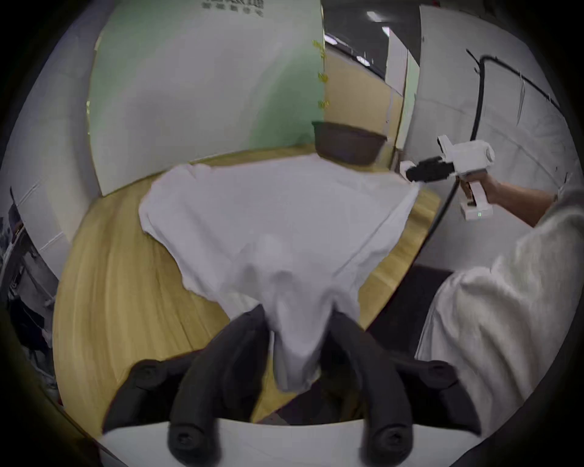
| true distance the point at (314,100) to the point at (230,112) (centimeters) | 55 |
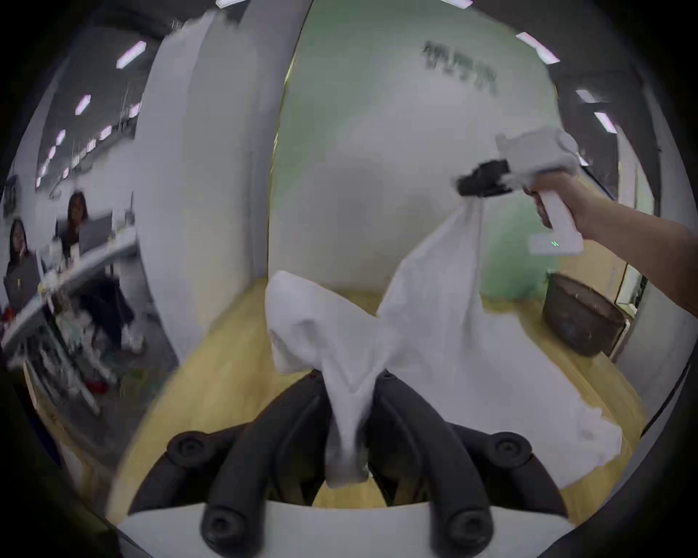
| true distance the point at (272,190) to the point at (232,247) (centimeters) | 19 |
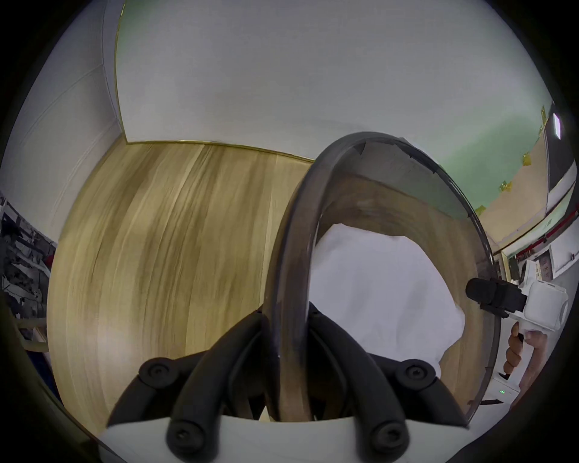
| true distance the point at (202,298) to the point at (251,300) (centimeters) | 6 |
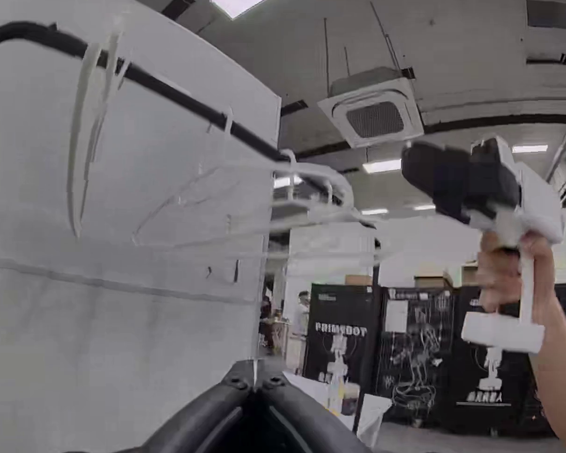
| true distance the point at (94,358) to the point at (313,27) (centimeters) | 411 |
